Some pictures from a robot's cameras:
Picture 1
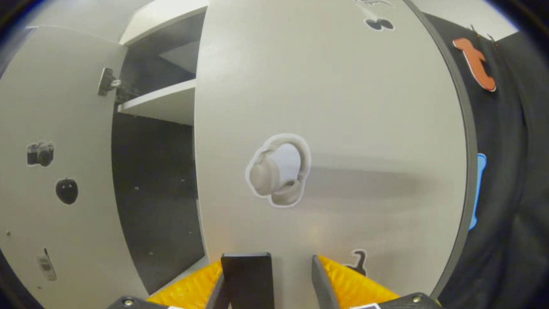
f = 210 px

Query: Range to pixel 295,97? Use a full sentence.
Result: From the viewpoint of this photo, pixel 295,97 is 142 mm away.
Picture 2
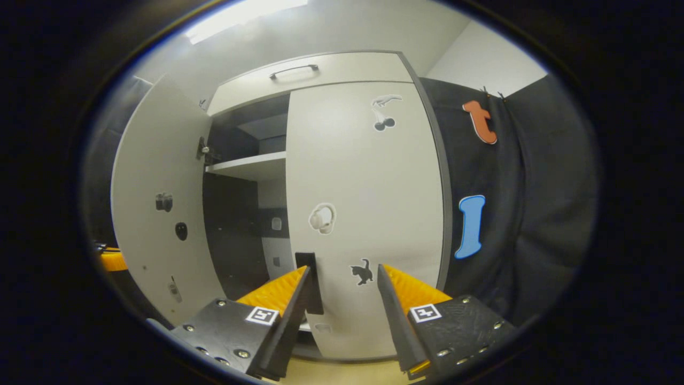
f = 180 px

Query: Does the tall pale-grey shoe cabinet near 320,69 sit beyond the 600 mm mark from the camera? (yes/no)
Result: No.
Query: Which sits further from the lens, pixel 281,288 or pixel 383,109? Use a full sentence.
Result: Between pixel 383,109 and pixel 281,288, the greater distance from the camera belongs to pixel 383,109.
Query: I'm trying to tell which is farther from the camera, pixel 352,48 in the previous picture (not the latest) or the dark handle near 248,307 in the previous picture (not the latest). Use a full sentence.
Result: Between pixel 352,48 in the previous picture (not the latest) and the dark handle near 248,307 in the previous picture (not the latest), the one lying at greater depth is pixel 352,48 in the previous picture (not the latest).
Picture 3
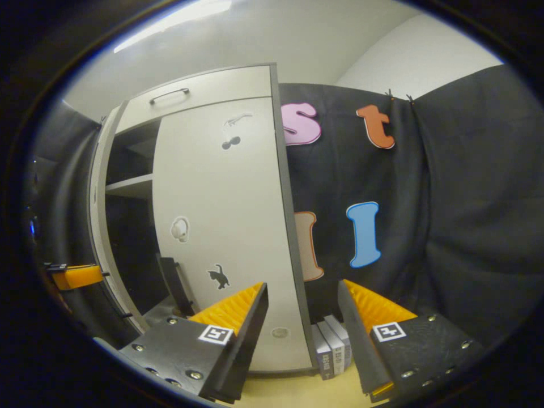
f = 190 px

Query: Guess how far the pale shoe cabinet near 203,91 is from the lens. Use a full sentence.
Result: From where the picture was taken, the pale shoe cabinet near 203,91 is about 327 mm away.
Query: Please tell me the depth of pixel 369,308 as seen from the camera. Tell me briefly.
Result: Measured from the camera, pixel 369,308 is 84 mm away.
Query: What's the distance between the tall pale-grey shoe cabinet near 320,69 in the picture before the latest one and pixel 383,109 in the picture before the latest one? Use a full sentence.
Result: The distance from the tall pale-grey shoe cabinet near 320,69 in the picture before the latest one to pixel 383,109 in the picture before the latest one is 188 mm.
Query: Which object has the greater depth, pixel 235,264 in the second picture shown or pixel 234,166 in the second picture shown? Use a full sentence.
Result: Measured from the camera, the farther of pixel 235,264 in the second picture shown and pixel 234,166 in the second picture shown is pixel 235,264 in the second picture shown.
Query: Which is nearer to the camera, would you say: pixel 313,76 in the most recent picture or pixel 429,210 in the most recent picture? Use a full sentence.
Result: Of pixel 313,76 in the most recent picture and pixel 429,210 in the most recent picture, nearest the camera position is pixel 429,210 in the most recent picture.
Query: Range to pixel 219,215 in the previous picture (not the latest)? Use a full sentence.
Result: Looking through the camera, pixel 219,215 in the previous picture (not the latest) is about 358 mm away.
